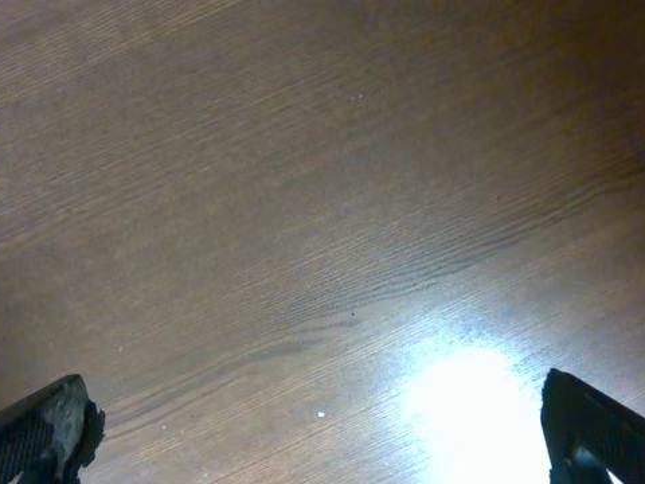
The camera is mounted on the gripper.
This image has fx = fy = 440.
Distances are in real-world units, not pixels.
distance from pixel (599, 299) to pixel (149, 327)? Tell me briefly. Just about 40 centimetres.
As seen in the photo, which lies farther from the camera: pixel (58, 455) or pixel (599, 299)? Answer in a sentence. That would be pixel (599, 299).
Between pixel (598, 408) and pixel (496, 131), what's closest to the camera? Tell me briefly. Pixel (598, 408).
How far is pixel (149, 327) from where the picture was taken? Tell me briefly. Approximately 35 centimetres.
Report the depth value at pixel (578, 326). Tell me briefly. Estimated at 41 centimetres.
